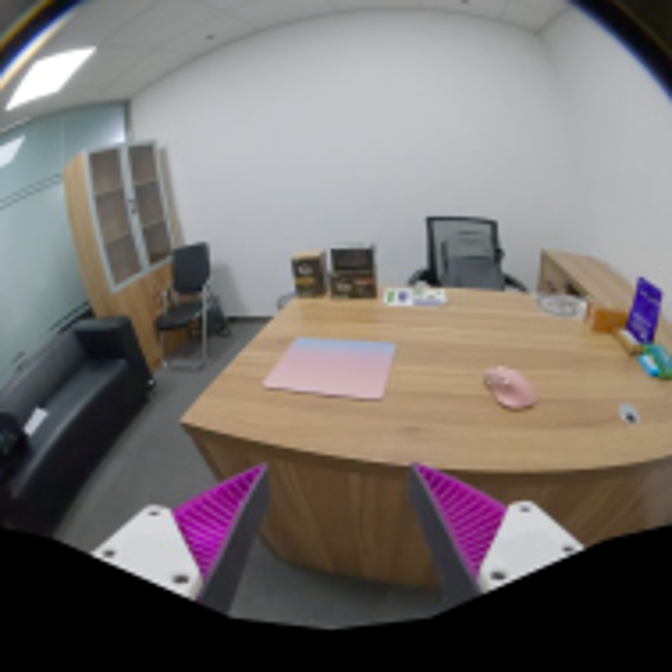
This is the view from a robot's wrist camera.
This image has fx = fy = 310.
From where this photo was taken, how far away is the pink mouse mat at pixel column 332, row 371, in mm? 674 mm or so.
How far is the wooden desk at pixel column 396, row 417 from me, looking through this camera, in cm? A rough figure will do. The wooden desk at pixel column 396, row 417 sits about 53 cm away.
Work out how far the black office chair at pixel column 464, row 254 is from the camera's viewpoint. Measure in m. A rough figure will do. 1.49 m.
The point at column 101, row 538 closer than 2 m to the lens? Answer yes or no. Yes.
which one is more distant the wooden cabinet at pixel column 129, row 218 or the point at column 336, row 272 The wooden cabinet at pixel column 129, row 218 lies farther out.
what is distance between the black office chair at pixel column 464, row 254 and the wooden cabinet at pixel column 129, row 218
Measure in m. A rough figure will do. They're about 2.29 m apart.
